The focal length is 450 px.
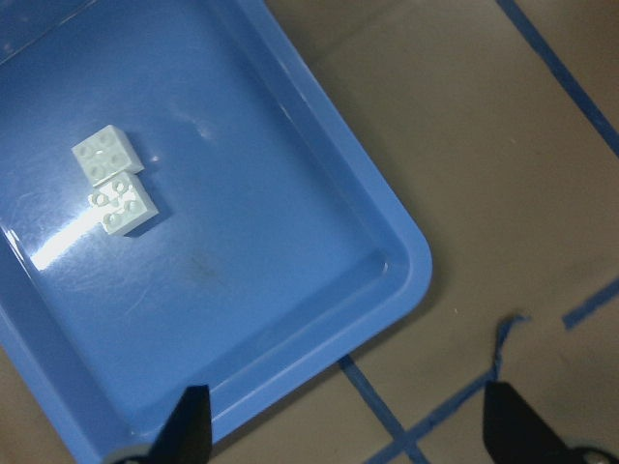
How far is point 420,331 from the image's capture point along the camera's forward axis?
30.7cm

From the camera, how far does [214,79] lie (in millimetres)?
321

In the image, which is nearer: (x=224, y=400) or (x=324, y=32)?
(x=224, y=400)

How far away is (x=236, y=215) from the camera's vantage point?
1.038ft

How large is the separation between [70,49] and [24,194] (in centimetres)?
11.1

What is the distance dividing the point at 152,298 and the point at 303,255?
0.111 m

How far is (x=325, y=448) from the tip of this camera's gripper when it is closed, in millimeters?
173

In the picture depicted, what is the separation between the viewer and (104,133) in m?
0.303

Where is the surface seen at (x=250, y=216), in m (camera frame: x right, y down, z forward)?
(-0.043, -0.011, 0.316)

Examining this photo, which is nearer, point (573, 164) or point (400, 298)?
point (400, 298)

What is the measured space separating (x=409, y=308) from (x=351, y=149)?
0.347 feet

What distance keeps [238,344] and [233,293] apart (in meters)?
0.036

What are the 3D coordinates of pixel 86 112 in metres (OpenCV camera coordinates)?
(-0.163, -0.087, 0.325)

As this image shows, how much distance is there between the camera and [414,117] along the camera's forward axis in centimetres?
31.4

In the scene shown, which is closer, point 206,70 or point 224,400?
point 224,400

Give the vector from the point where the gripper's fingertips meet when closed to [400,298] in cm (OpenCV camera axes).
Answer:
(4.3, -1.7, 11.7)

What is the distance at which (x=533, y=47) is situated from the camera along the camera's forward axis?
311 mm

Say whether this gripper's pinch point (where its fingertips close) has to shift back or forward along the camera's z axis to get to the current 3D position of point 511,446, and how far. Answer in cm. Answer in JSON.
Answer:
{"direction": "back", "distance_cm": 3.5}

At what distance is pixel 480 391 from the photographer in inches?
11.96

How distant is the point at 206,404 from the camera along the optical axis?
0.139 m

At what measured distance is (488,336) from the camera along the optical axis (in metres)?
0.305

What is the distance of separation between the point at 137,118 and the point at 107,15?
8.0 centimetres

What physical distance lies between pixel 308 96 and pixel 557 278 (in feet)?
0.678

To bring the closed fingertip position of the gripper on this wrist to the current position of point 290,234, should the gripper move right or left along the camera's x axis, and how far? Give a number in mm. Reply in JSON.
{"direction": "left", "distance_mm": 26}

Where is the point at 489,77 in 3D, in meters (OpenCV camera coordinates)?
(0.124, -0.107, 0.312)
